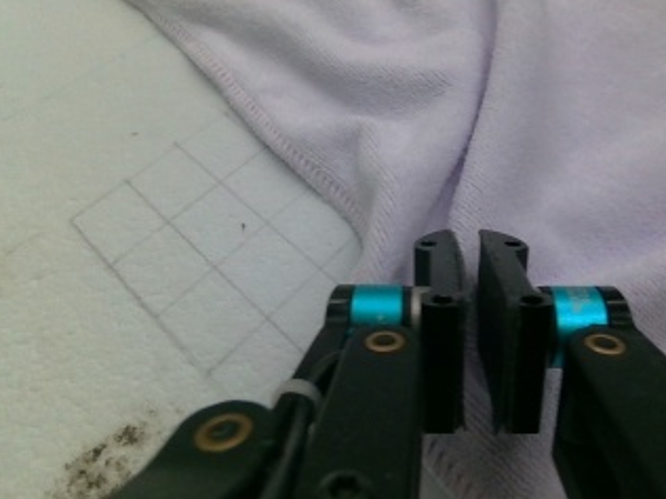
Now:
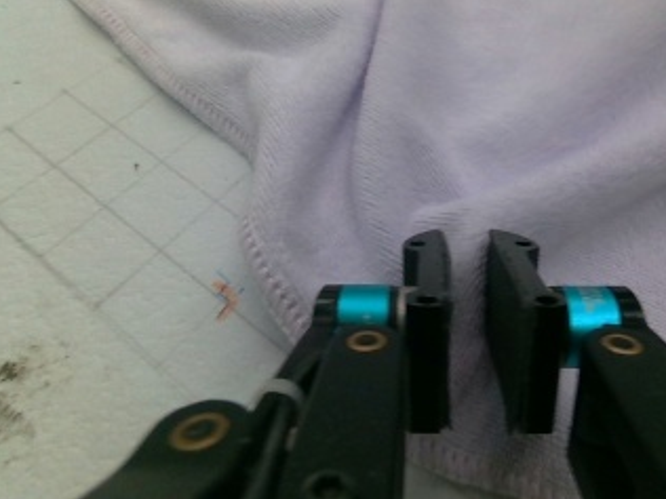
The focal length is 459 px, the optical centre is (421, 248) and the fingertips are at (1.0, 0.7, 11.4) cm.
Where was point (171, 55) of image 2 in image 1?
[278, 113]
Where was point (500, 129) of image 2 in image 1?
[602, 206]
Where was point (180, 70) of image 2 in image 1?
[288, 130]
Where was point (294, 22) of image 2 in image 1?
[400, 85]
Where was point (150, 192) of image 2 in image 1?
[257, 255]
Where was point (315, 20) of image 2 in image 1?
[422, 85]
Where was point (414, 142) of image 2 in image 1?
[514, 211]
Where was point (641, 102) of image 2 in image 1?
out of view
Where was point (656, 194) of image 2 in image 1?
out of view
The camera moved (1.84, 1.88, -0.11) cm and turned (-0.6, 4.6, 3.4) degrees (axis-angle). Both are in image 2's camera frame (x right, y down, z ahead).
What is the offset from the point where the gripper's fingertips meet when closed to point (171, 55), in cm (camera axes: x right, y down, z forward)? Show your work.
Same point in image 1: (278, 113)
Lens distortion: small
With the camera's turn undone = (278, 113) rotated by (0.6, -4.6, -3.4) degrees = (228, 114)
Shift in y = 114 - 55 = 59 px
Pixels from centre = 114 - 248 = -134 px
Depth = (focal length * move down - pixels from centre * move ahead) / shift = (459 * 1.88 - (-134) * (-0.11)) / 59 = (862.92 - 14.74) / 59 = 848.18 / 59 = 14.4 cm
Right of the camera = (x - centre x) * depth / focal length = (171 - 421) * 14.4 / 459 = -7.8 cm
Down from the camera = (y - centre y) * depth / focal length = (55 - 248) * 14.4 / 459 = -6.1 cm
From the fingertips = (right, down, depth) - fingertips = (-7.8, -6.1, 14.4) - (1.0, 0.7, 11.4) = (-8.8, -6.8, 3.0) cm
Between the fingers? no
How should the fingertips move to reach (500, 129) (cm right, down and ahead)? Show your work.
Same point in image 1: (602, 206)
Lens distortion: small
With the camera's turn undone = (602, 206) rotated by (0.6, -4.6, -3.4) degrees = (558, 193)
Shift in y = 193 - 129 = 64 px
Pixels from centre = 193 - 248 = -55 px
Depth = (focal length * move down - pixels from centre * move ahead) / shift = (459 * 1.88 - (-55) * (-0.11)) / 64 = (862.92 - 6.05) / 64 = 856.87 / 64 = 13.4 cm
Right of the camera = (x - centre x) * depth / focal length = (500 - 421) * 13.4 / 459 = 2.3 cm
Down from the camera = (y - centre y) * depth / focal length = (129 - 248) * 13.4 / 459 = -3.5 cm
From the fingertips = (right, down, depth) - fingertips = (2.3, -3.5, 13.4) - (1.0, 0.7, 11.4) = (1.3, -4.2, 2.0) cm
Between the fingers? no
